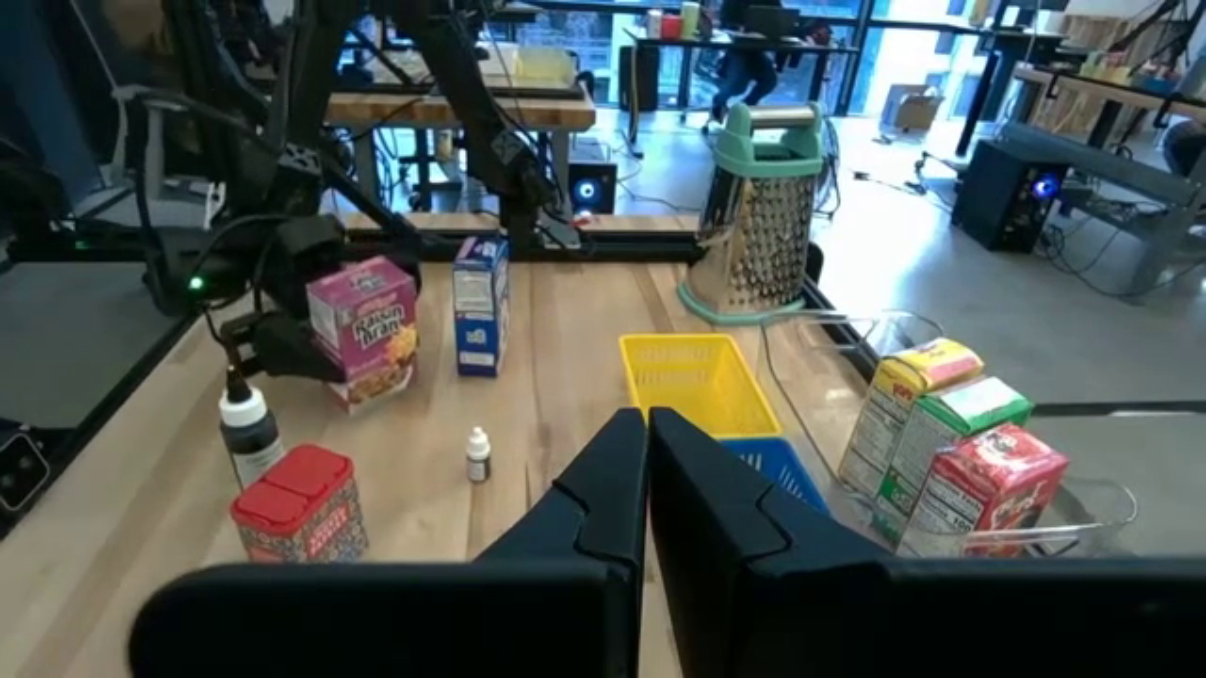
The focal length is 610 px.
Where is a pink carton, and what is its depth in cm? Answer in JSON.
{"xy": [362, 300], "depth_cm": 49.5}
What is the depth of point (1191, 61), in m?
2.621
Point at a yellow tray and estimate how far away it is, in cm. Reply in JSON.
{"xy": [688, 373], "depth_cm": 60.5}
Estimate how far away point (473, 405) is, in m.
0.576
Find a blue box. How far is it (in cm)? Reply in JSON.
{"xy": [479, 264], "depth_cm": 56.5}
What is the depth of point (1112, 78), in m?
2.678
